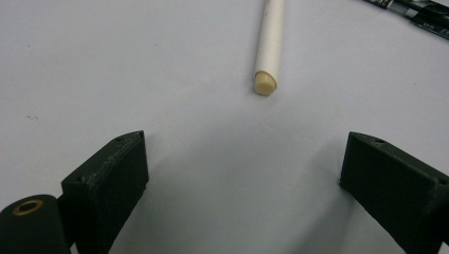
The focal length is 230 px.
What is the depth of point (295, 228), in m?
0.096
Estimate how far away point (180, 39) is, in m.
0.141
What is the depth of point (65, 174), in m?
0.105
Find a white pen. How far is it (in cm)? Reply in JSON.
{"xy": [268, 48], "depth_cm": 12.8}
